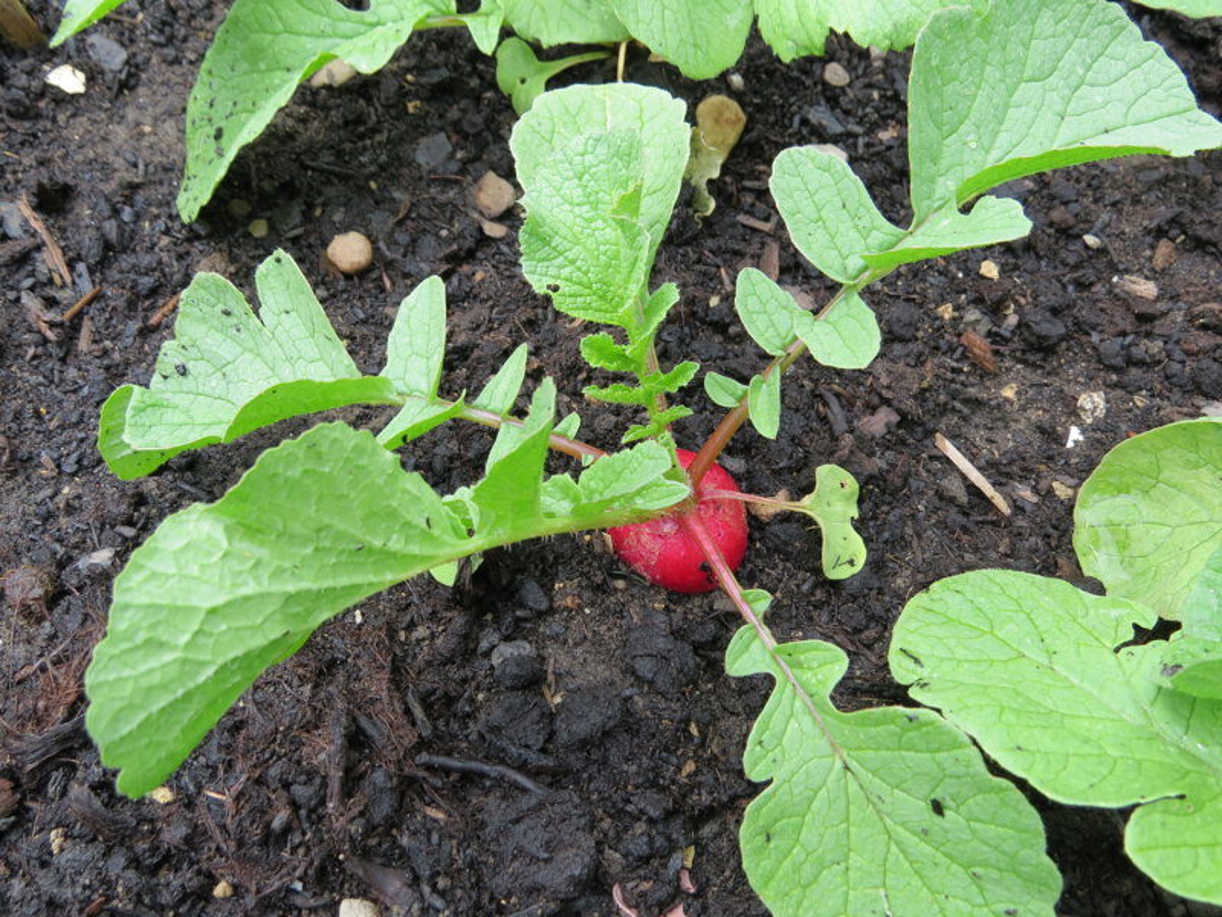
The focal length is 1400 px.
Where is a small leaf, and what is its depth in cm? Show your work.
Location: (419, 340)
Edge pixels: (408, 393), (429, 277)
Span in the image = √((429 − 408)² + (393 − 277)²) = 118 px
Physical span ≈ 2.2 cm
Distance = focal length × physical span / span in the image = 1400 × 2.2 / 118 = 26.1 cm
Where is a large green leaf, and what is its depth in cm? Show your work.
Location: (235, 370)
Edge pixels: (98, 437), (330, 327)
Span in the image = √((330 − 98)² + (437 − 327)²) = 257 px
Physical span ≈ 4.8 cm
Distance = focal length × physical span / span in the image = 1400 × 4.8 / 257 = 26.1 cm
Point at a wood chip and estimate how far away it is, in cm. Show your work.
Location: (970, 473)
Edge pixels: (934, 434), (1010, 512)
Span in the image = √((1010 − 934)² + (512 − 434)²) = 109 px
Physical span ≈ 2.3 cm
Distance = focal length × physical span / span in the image = 1400 × 2.3 / 109 = 29.5 cm
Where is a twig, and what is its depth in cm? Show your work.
Location: (478, 769)
Edge pixels: (416, 755), (546, 790)
Span in the image = √((546 − 416)² + (790 − 755)²) = 135 px
Physical span ≈ 2.5 cm
Distance = focal length × physical span / span in the image = 1400 × 2.5 / 135 = 25.9 cm
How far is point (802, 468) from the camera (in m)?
0.30
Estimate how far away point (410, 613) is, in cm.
27.6
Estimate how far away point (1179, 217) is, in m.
0.32
